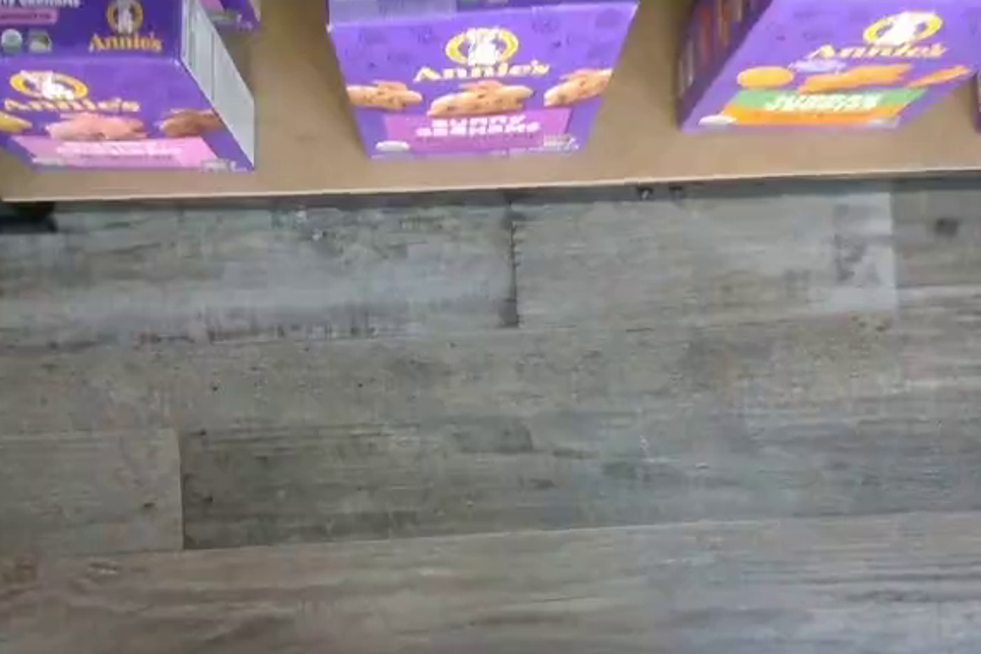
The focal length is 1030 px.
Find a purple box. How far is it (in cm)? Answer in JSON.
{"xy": [445, 76], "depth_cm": 52.2}
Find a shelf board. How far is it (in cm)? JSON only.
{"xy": [312, 153], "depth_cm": 66.1}
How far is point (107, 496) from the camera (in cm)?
72.2
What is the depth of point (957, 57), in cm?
52.8
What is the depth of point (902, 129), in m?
0.66
